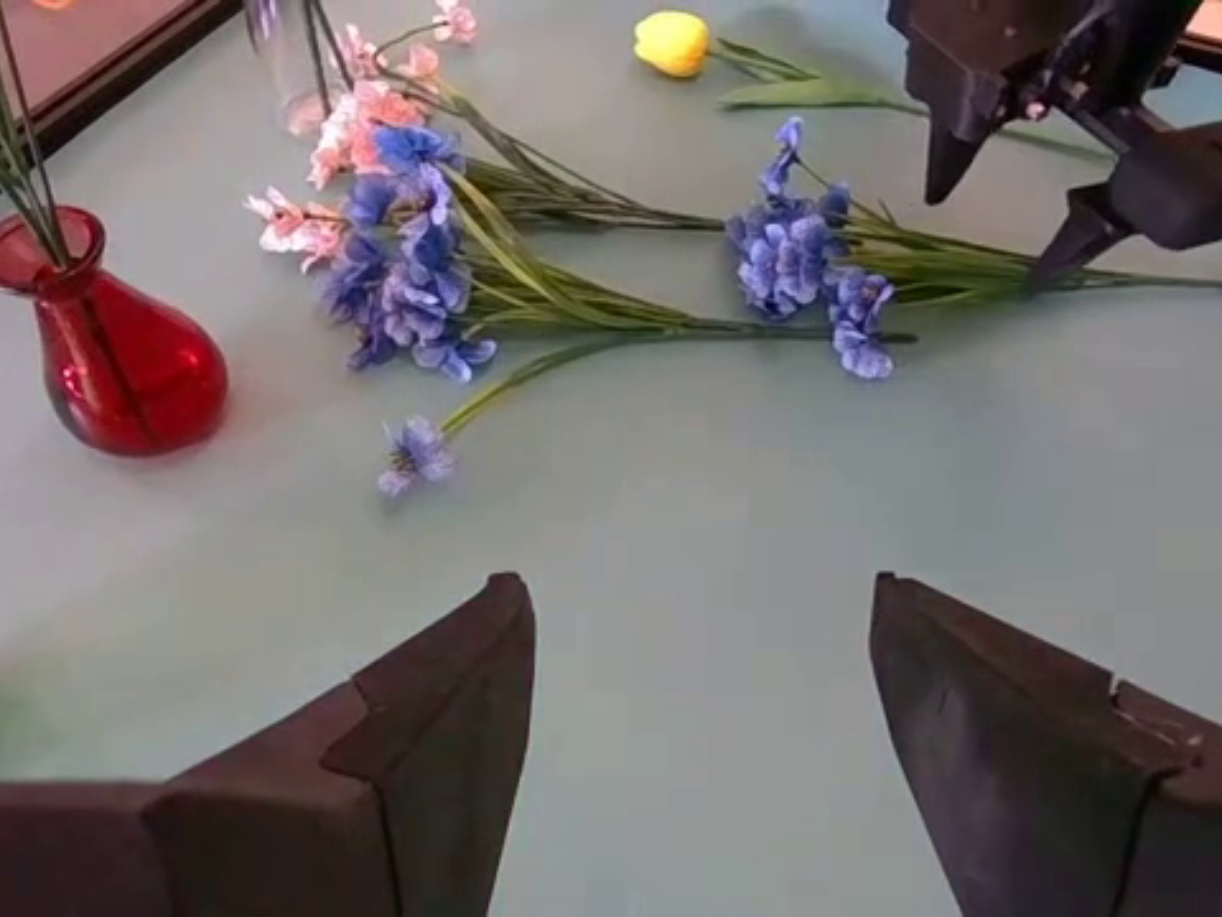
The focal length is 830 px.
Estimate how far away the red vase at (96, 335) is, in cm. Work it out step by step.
True size ~ 5.1 cm
Opposite edges: (47, 383), (141, 293)
Size in the image = sqrt((141 - 47)**2 + (383 - 293)**2) = 130 px
Distance = focal length * true size / size in the image = 830 * 5.1 / 130 = 32.6 cm
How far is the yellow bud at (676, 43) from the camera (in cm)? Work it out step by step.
True size ~ 4.5 cm
Opposite edges: (637, 43), (709, 43)
Size in the image = 709 - 637 = 72 px
Distance = focal length * true size / size in the image = 830 * 4.5 / 72 = 51.9 cm
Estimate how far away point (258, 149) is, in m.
0.473
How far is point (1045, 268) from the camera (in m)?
0.378
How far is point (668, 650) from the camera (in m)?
0.324
